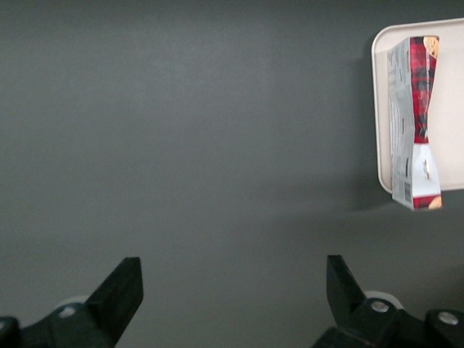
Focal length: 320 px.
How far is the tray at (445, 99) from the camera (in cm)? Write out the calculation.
Real span ≈ 26.7 cm
Endpoints: (442, 21), (450, 189)
Span in pixels = √((450 − 442)² + (189 − 21)²) = 168 px
Distance from the camera = focal length × real span / span in pixels = 320 × 26.7 / 168 = 50.9 cm
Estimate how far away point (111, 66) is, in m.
0.505
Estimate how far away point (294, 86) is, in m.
0.505
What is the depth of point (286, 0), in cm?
48.9
